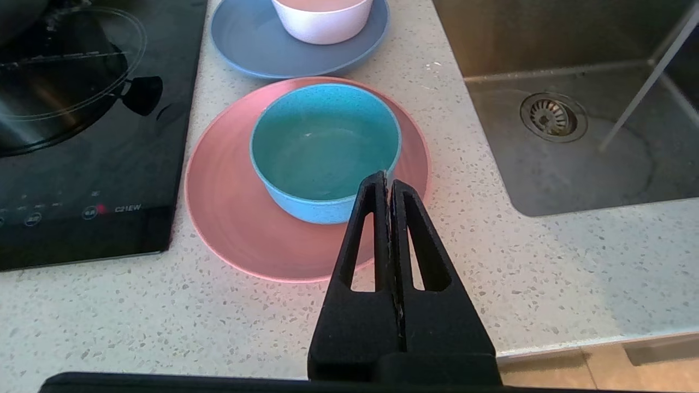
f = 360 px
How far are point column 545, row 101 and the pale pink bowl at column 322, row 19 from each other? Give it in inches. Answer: 19.0
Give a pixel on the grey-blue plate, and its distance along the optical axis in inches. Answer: column 256, row 46, 15.0 in
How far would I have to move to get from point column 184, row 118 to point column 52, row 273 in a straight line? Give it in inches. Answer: 6.8
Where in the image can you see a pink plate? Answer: column 240, row 218
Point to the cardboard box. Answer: no cardboard box in this image
